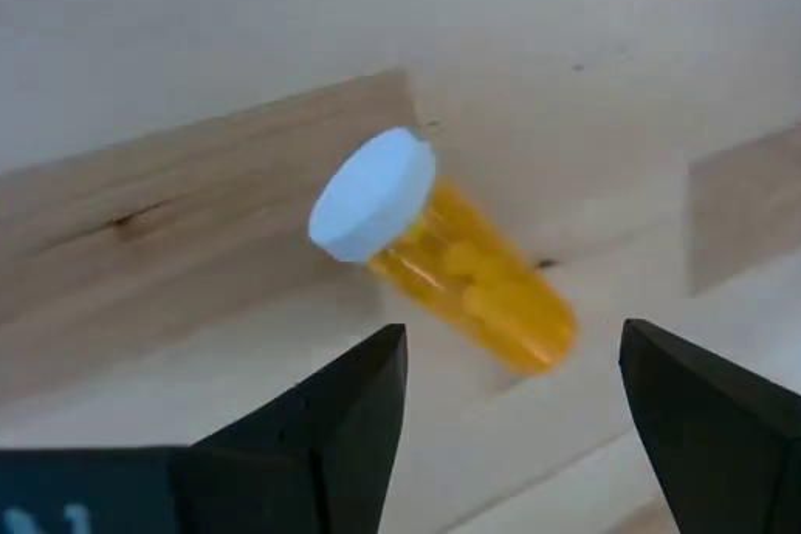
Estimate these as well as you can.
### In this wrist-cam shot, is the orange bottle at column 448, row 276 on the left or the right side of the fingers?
Left

